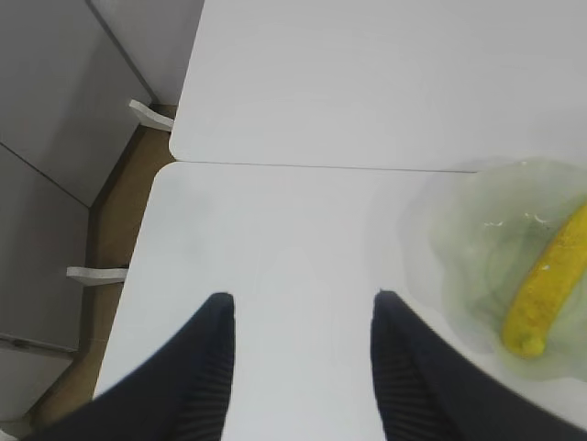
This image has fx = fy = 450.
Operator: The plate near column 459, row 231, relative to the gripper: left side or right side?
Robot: Confirmed: right.
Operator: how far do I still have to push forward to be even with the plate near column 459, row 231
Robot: The plate near column 459, row 231: 33.9 cm.
